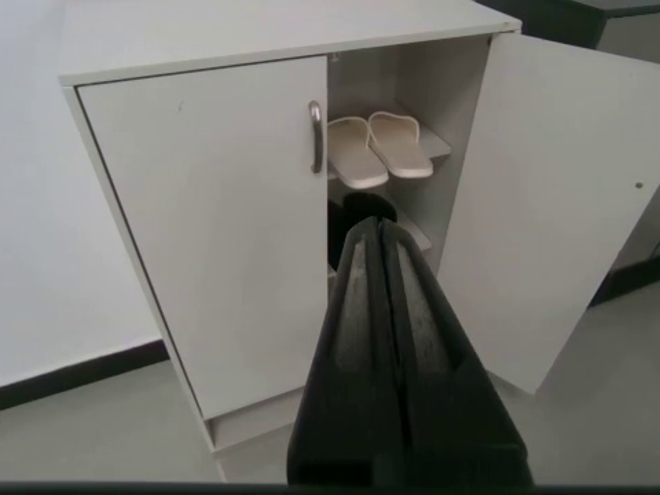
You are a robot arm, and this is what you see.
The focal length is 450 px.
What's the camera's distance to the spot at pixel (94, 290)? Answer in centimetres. 87.5 cm.
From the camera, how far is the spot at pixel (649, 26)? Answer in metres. 0.623 m.
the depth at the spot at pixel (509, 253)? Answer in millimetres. 718 mm.
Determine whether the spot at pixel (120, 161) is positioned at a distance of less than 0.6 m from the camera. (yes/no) Yes.
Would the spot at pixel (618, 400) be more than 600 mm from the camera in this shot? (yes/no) Yes.
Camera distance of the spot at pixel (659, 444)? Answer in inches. 38.8 in.
